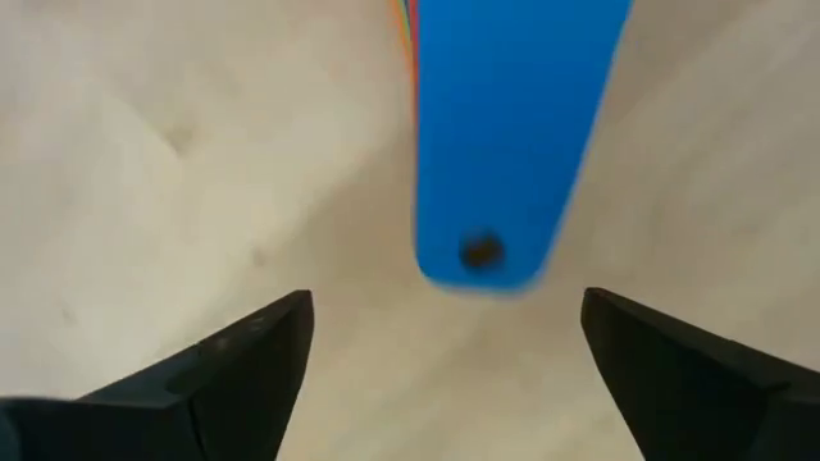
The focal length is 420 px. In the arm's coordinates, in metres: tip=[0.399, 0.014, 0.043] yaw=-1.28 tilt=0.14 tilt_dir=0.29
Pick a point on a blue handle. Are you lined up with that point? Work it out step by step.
Blue handle: at (514, 141)
Spot straight below the gripper: (441, 261)
Error right in the image ~ 0.009 m
Error up in the image ~ 0.042 m
Image right, in the arm's axes = (cos(yaw), sin(yaw)) = (cos(-1.28), sin(-1.28)) = (0.287, -0.958)
Image up, in the arm's axes = (-sin(yaw), cos(yaw)) = (0.958, 0.287)
Move = error right * image right + error up * image up = 0.009 * (0.287, -0.958) + 0.042 * (0.958, 0.287) = (0.043, 0.003) m
Goal = tip + move = (0.399, 0.014) + (0.043, 0.003) = (0.442, 0.017) m
Length of the move = sqrt(0.043**2 + 0.003**2) = 0.043 m
Lined up (within 0.02 m)? 0.043 >= 0.02, so no
